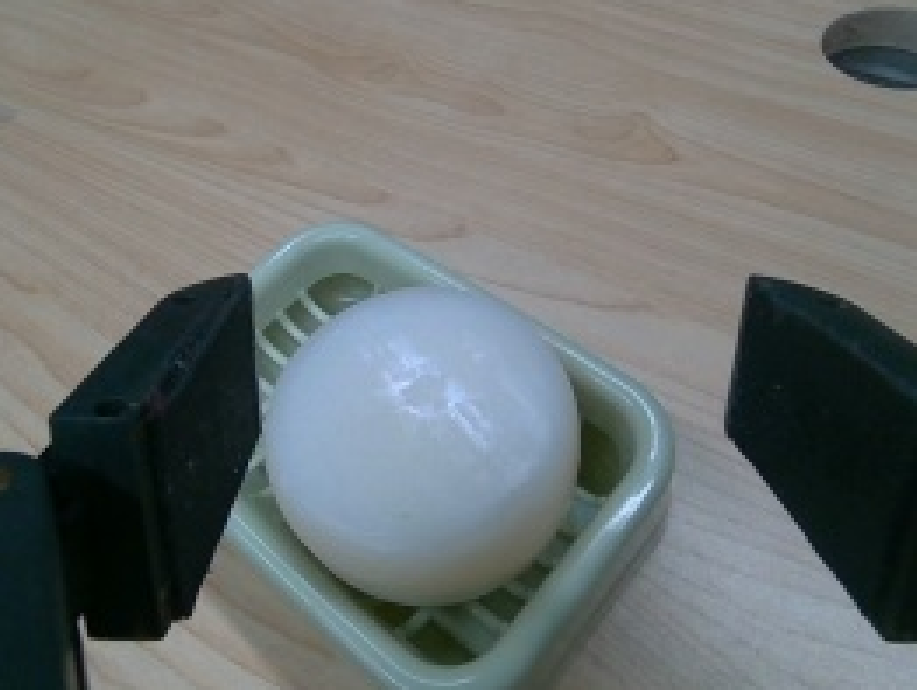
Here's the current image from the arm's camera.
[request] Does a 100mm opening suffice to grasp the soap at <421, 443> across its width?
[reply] Yes.
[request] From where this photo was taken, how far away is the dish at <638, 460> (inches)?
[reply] About 6.4in.
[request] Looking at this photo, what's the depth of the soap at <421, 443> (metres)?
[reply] Roughly 0.147m from the viewpoint.
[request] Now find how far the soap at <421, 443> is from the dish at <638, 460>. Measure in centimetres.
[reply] Approximately 4.9cm.
